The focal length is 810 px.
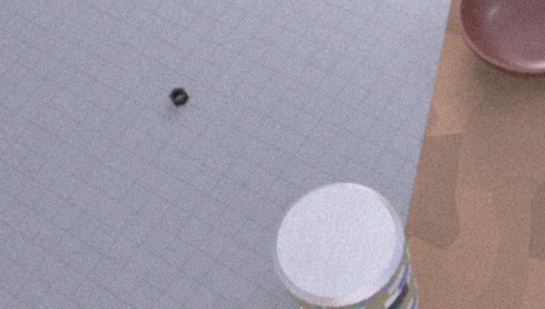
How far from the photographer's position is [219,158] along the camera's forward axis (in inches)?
24.25

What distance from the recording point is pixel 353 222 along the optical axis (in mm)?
440

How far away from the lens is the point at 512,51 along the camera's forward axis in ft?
1.954

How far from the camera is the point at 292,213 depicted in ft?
1.482

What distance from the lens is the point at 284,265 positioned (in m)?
0.437

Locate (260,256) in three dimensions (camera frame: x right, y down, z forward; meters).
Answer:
(-0.008, 0.071, 0.567)

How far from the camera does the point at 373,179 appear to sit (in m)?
0.575

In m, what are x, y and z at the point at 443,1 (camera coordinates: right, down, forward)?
(0.137, -0.123, 0.640)

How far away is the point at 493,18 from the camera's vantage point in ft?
2.010

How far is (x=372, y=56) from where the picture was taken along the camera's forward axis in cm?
62.9

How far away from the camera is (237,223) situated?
1.916 feet
